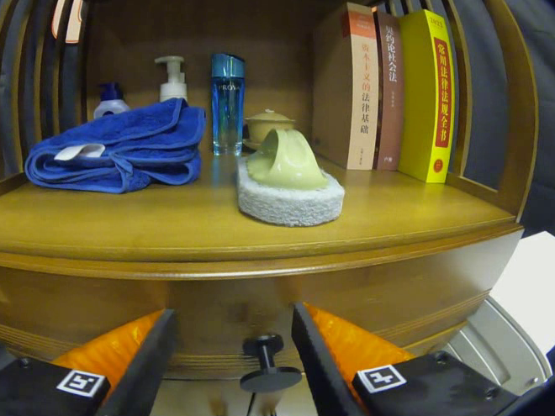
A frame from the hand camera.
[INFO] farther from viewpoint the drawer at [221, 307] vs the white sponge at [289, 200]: white sponge
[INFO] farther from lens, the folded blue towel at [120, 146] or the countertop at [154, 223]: folded blue towel
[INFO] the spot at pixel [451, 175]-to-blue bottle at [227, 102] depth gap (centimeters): 7.8
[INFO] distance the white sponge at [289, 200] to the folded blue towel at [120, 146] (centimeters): 16.9
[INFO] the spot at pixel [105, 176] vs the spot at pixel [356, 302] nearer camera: spot at pixel [356, 302]
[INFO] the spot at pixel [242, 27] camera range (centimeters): 38.6
